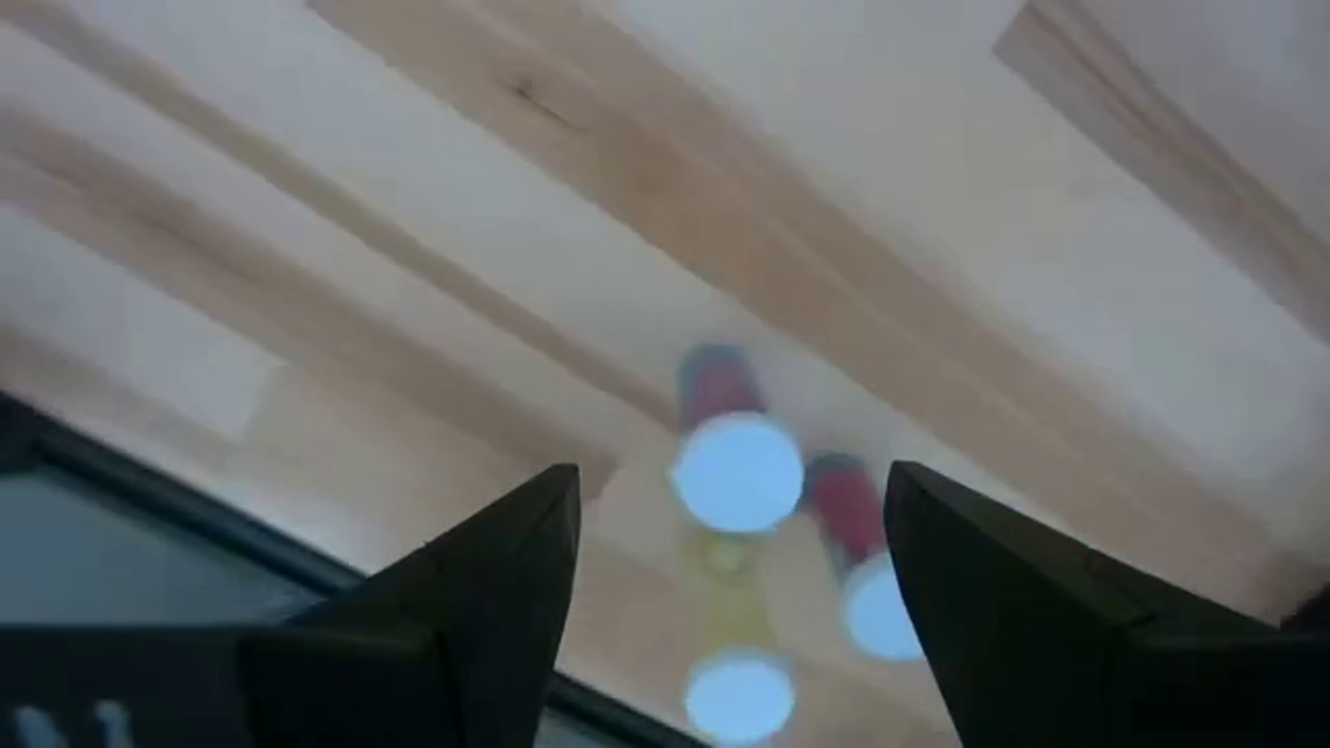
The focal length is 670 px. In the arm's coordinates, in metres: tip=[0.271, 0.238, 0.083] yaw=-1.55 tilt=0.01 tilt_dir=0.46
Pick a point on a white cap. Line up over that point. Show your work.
White cap: pixel (736, 474)
Where the gripper would land: (720, 416)
Error right in the picture: about 0.004 m
Error up in the picture: about -0.012 m
Picture right, in the arm's axes = (cos(yaw), sin(yaw)) = (cos(-1.55), sin(-1.55)) = (0.021, -1.000)
Picture up, in the arm's axes = (-sin(yaw), cos(yaw)) = (1.000, 0.021)
Move = error right * picture right + error up * picture up = 0.004 * (0.021, -1.000) + (-0.012) * (1.000, 0.021) = (-0.012, -0.004) m
Target = tip + move = (0.271, 0.238) + (-0.012, -0.004) = (0.259, 0.234) m
Distance to move = sqrt((-0.012)^2 + (-0.004)^2) = 0.013 m
Lined up before moving (within 0.02 m)? 0.013 < 0.02, so yes
